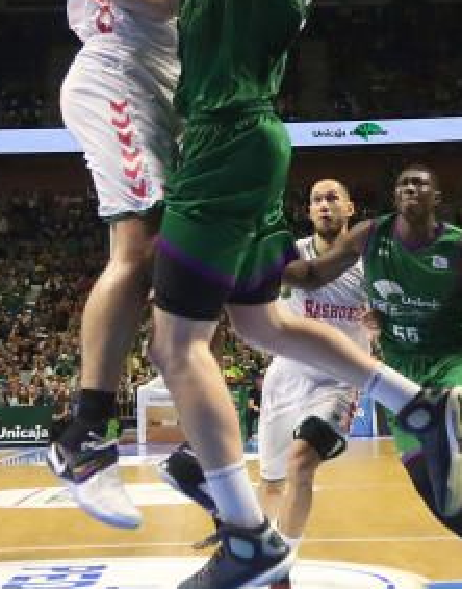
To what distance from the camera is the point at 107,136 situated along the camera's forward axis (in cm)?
435

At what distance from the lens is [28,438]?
78.0 ft

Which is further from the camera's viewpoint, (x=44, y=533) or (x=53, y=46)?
(x=53, y=46)

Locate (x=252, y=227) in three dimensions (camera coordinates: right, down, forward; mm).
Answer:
(63, -193, 4053)

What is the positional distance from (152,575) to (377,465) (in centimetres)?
977

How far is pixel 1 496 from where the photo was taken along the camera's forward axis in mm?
14213

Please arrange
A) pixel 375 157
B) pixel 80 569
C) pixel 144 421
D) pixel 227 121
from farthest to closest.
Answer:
1. pixel 375 157
2. pixel 144 421
3. pixel 80 569
4. pixel 227 121

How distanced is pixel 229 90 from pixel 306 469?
159 inches

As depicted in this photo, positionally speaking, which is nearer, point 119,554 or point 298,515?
point 298,515

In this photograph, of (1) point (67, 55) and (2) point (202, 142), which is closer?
(2) point (202, 142)

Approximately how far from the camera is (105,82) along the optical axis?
4.39 meters

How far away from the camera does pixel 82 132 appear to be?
4408 millimetres

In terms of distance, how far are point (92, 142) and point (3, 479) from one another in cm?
1255

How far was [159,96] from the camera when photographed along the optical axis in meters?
4.49

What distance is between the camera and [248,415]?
22.5 m

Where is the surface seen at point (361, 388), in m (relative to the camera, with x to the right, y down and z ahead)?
(0.43, 0.31, 4.80)

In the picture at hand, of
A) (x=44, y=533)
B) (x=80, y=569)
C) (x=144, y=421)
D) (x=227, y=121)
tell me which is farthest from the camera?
(x=144, y=421)

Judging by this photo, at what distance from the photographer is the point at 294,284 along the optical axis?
18.6ft

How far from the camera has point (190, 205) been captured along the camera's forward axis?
3995 millimetres

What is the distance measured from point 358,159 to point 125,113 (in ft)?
98.6

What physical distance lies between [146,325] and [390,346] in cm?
1730

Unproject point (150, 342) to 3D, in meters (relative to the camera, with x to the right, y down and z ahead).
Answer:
(-0.24, 0.14, 4.30)

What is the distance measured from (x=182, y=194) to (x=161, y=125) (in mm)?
510
